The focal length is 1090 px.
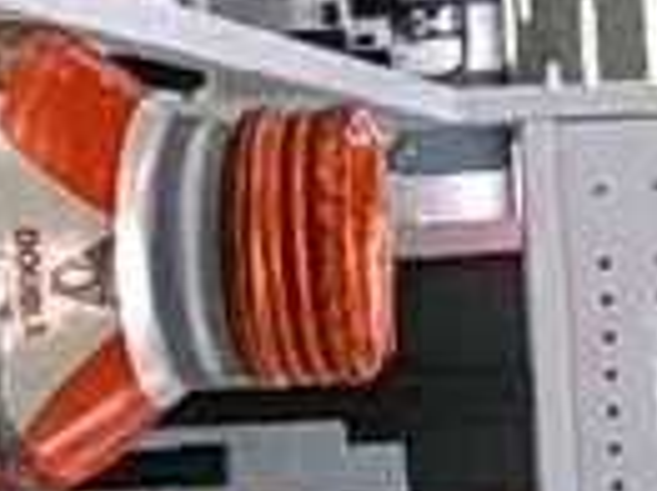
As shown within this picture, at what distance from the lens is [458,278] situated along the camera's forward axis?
4.696 feet

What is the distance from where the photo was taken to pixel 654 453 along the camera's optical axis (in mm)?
463

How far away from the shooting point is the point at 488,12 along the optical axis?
8146mm

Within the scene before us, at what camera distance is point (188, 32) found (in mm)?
348

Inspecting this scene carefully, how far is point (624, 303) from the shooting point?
1.534 feet

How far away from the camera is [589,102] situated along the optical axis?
47.5cm

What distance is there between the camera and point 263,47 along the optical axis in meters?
0.377

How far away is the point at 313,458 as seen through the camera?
2.102m

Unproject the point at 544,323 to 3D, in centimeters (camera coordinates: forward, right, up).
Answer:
(47.0, 9.4, -3.4)

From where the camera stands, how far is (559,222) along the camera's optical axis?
473 millimetres
